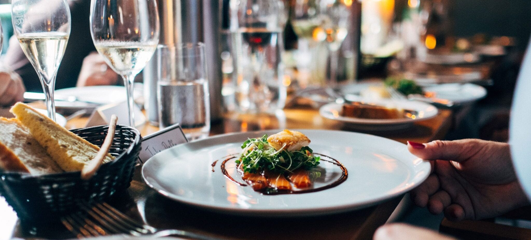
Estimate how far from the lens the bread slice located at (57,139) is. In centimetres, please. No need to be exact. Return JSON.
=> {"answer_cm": 51}
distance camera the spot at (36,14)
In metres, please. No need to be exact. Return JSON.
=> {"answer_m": 0.59}
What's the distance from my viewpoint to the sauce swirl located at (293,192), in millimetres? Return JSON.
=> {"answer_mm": 525}
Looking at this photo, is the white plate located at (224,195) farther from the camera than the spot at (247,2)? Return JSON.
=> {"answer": false}
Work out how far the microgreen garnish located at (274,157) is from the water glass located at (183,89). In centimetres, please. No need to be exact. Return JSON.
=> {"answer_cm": 22}
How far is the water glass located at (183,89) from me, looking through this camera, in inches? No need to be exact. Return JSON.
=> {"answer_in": 30}
